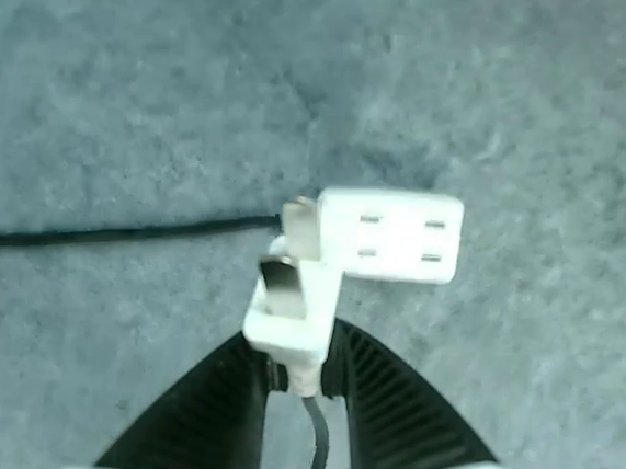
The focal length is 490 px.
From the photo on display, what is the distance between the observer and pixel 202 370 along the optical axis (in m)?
0.103

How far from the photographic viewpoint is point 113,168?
180mm

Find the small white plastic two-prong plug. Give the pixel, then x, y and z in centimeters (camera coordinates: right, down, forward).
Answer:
(292, 308), at (-0.4, 1.6, 10.6)

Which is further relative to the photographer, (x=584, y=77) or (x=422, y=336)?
(x=422, y=336)

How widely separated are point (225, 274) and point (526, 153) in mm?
120

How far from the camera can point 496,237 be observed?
184 mm

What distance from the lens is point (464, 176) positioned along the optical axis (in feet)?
0.585

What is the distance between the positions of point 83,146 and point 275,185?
0.222ft

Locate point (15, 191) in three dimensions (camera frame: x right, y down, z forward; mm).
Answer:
(-105, -15, 183)

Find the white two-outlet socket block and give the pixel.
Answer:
(391, 235)

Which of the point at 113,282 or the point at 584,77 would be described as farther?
the point at 113,282

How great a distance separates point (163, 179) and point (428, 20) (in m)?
0.107

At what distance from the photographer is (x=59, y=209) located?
18.4cm

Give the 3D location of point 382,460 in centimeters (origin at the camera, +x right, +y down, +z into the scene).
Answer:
(1.2, 3.8, 8.3)

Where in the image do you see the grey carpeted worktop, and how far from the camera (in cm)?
(141, 81), 17.2 cm

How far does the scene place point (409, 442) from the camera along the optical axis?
86mm

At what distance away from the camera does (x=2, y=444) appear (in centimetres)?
20.9

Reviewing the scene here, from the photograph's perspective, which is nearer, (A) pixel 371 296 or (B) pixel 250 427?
(B) pixel 250 427

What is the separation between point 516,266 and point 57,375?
184 millimetres

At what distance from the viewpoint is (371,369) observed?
10.7 centimetres
